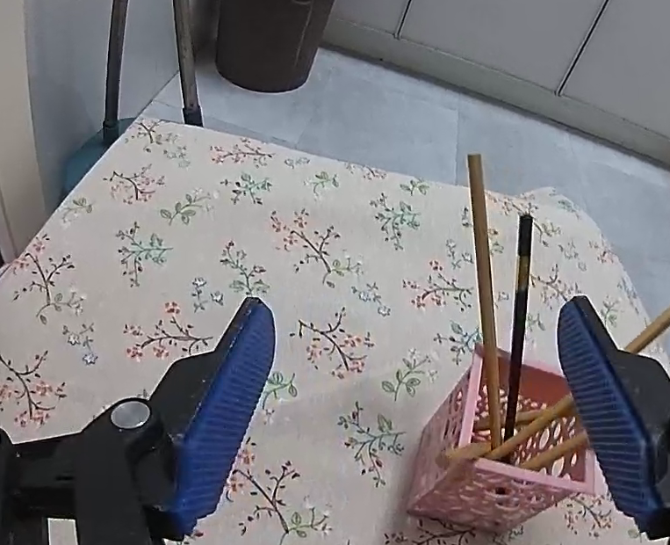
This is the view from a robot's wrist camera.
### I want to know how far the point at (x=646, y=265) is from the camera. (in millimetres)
Roughly 951 mm from the viewpoint.

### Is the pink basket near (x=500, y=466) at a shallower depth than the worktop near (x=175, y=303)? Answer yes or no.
Yes.

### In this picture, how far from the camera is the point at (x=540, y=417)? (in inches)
That's 11.2 in.

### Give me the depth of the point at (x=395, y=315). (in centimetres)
41.1 cm, roughly.

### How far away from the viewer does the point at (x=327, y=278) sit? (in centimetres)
Maybe 41.9 cm.

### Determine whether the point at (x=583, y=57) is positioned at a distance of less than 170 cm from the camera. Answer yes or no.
Yes.

